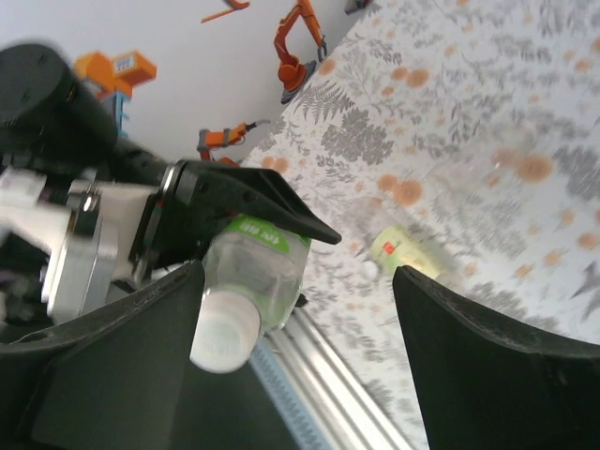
Depth to the white cap at [223, 337], please. (Unit: millimetres) Number only.
Answer: 159
Q: distance between pixel [100, 336] and the white cap at [223, 337]? (Unit: millimetres) Number only.
Answer: 88
What's the range from the camera to pixel [309, 107]? (Unit: millimetres) Number only.
Answer: 773
Where along the depth axis is pixel [100, 336], counting from the camera? (Unit: millimetres) Number only.
Answer: 75
Estimate depth: pixel [341, 115]. (Unit: millimetres) Number only.
Answer: 718
